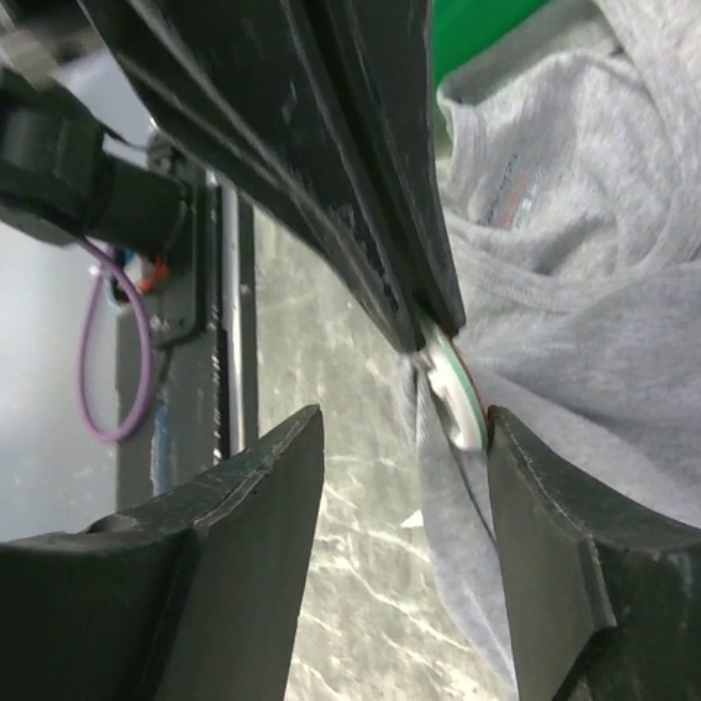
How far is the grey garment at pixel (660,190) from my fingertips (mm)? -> Distance is 155 millimeters.
